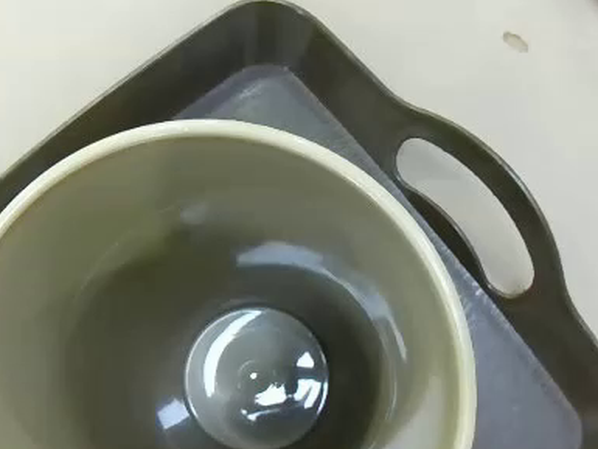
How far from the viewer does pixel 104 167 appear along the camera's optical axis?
0.09 m

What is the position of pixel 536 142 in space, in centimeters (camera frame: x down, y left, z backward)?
(-4.3, -12.1, -26.8)

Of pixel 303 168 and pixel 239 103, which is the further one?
pixel 239 103

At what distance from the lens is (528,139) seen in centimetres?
26.9

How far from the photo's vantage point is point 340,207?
99 mm

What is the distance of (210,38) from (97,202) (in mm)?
175

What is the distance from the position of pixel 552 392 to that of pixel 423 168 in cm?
12.2

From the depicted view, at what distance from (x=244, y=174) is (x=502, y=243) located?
186 mm

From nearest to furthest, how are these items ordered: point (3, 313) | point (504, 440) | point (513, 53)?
point (3, 313) → point (504, 440) → point (513, 53)

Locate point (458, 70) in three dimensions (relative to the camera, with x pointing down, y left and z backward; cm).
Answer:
(-8.0, -8.3, -27.8)

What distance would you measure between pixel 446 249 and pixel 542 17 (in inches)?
6.00

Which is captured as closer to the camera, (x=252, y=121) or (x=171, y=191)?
(x=171, y=191)

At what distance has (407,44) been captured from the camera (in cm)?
28.1

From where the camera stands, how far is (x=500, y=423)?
23.2 centimetres

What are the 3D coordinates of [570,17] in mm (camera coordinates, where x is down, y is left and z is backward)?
(-121, -159, -288)

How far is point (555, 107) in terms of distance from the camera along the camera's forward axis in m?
0.27

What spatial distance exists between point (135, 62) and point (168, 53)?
40 millimetres

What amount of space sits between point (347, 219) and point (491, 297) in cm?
16.9

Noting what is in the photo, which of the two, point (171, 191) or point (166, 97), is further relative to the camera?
point (166, 97)

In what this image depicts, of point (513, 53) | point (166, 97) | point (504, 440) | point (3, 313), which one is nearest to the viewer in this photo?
point (3, 313)

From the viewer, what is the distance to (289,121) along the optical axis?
26.7 cm

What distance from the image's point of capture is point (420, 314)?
0.10m

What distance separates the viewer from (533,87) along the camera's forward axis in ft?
0.91
